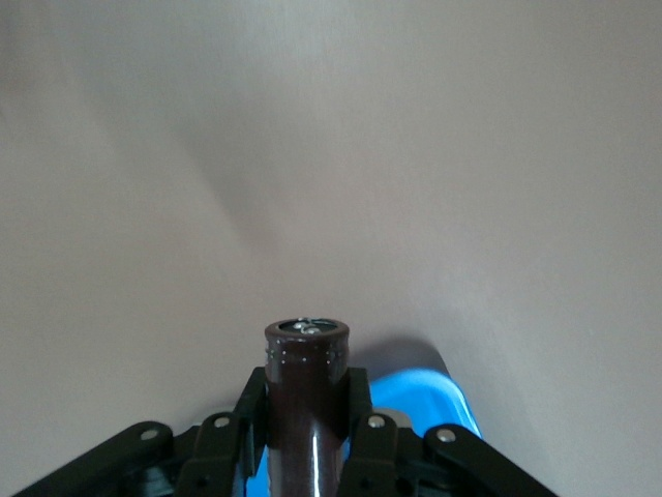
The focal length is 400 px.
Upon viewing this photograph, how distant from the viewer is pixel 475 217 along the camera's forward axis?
294mm

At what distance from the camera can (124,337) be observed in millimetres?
324

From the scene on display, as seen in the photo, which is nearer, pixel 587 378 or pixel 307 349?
pixel 307 349

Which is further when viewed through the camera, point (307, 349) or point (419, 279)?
point (419, 279)

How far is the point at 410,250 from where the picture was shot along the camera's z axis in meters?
0.30

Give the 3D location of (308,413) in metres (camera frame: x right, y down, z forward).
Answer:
(-0.008, 0.051, 0.127)

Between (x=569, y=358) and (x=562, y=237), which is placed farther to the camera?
(x=569, y=358)

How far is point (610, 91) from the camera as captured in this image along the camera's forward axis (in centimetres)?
27.2

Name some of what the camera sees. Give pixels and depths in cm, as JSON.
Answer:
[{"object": "dark brown electrolytic capacitor", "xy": [307, 357], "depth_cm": 12.5}]

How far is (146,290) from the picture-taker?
1.033 feet

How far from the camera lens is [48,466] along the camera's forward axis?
35.5 cm

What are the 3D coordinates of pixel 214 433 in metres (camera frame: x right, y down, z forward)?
(-0.034, 0.051, 0.112)

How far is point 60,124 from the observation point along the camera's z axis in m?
0.29

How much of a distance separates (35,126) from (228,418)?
0.29m

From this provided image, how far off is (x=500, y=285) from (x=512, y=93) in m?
0.14

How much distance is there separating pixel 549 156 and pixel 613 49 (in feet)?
0.26

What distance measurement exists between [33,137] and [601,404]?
1.596 ft

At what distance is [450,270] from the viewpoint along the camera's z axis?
30.3cm
